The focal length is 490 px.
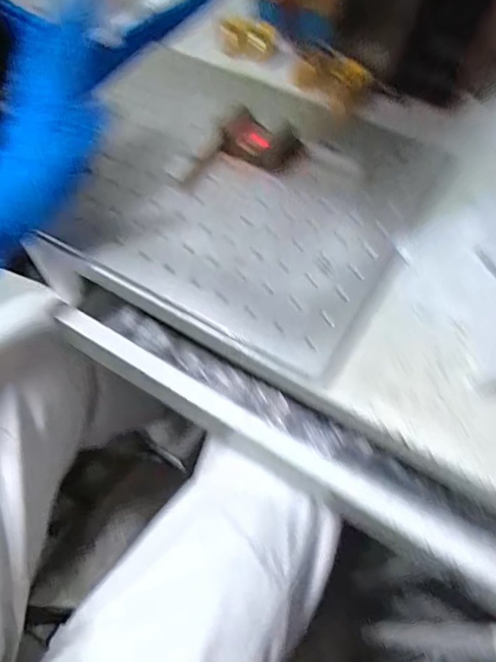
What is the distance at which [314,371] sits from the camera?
1.137 feet

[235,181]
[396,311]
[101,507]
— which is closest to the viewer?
[396,311]

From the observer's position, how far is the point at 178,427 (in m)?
0.887

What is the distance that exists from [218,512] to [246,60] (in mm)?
473

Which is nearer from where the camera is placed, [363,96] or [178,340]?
[178,340]

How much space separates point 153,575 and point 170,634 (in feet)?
0.164

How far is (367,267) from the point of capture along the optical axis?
15.38 inches

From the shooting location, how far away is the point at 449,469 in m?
0.324

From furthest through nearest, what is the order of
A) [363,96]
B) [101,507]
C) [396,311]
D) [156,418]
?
[101,507] > [156,418] > [363,96] > [396,311]

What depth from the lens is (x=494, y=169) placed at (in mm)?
445

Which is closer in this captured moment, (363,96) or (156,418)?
(363,96)

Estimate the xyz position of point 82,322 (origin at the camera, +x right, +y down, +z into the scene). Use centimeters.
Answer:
(-13.9, -0.7, 41.0)

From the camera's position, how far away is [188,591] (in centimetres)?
40.8

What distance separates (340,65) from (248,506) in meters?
0.418

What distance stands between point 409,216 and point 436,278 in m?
0.064

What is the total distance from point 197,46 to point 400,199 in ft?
1.019

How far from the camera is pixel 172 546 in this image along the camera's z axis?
43.5 centimetres

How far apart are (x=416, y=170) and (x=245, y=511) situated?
13.10 inches

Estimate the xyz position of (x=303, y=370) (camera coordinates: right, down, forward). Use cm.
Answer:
(3.9, 2.8, 34.7)

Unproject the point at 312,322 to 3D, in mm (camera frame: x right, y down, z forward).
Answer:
(48, -6, 366)

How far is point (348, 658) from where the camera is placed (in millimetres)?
927

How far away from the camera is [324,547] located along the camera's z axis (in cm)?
42.8

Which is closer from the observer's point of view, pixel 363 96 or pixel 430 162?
pixel 430 162
